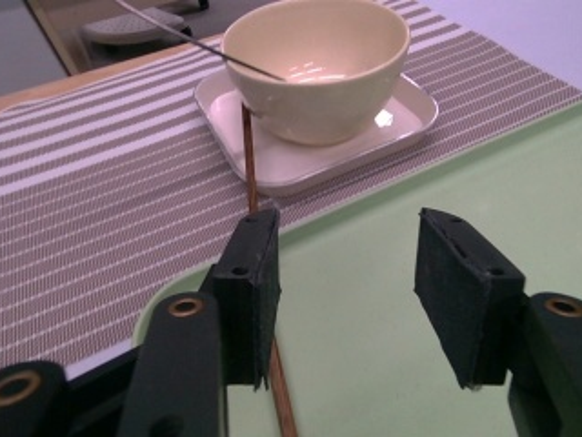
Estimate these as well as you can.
- Say how much deeper the square plate at 413,113 sits than the point at 62,317. No need to be exact.
- 8cm
- Report the depth difference of the bowl at 313,68 with respect to the point at 239,299. No need to be exact.
- 23cm
- camera to the green tray at 561,239 distance pls
No need to be exact.
- 21cm
- the point at 304,60 vs the chopstick at 251,159, which is further away
- the point at 304,60
- Report the depth value at the point at 557,108. No need to be exact.
- 29cm
